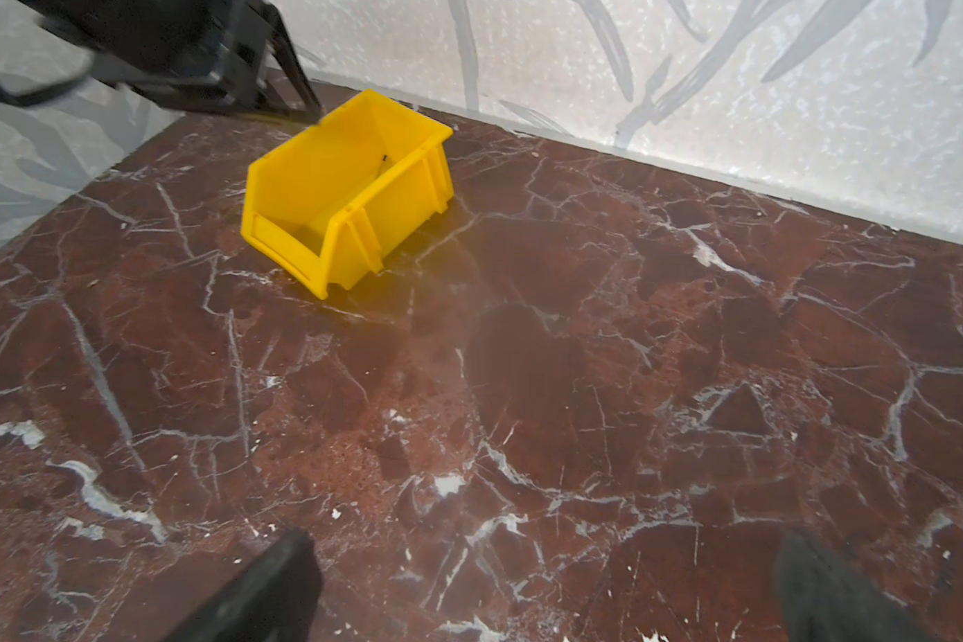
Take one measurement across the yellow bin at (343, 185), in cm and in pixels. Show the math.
True size ~ 19.9 cm
Edge pixels: (261, 252), (451, 129)
Apparent size = sqrt((451 - 261)**2 + (252 - 129)**2) = 226 px
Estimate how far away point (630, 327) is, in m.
0.399
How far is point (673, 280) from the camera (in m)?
0.425
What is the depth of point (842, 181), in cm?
48.4
